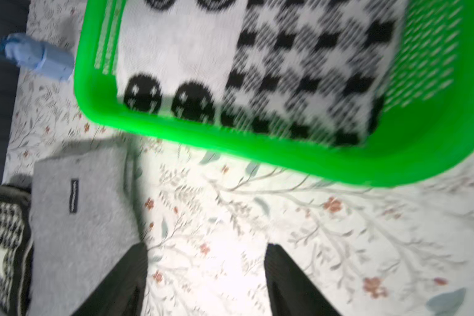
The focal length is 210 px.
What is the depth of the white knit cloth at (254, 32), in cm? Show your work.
Physical size ≈ 31.1 cm
Opposite edges: (123, 15), (395, 52)
Size in the image = √((395 - 123)² + (52 - 15)²) = 275 px
Depth = focal length · physical size / size in the image = 210 · 31.1 / 275 = 23.7 cm
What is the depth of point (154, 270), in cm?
30.9
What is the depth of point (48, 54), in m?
0.392
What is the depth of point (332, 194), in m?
0.229
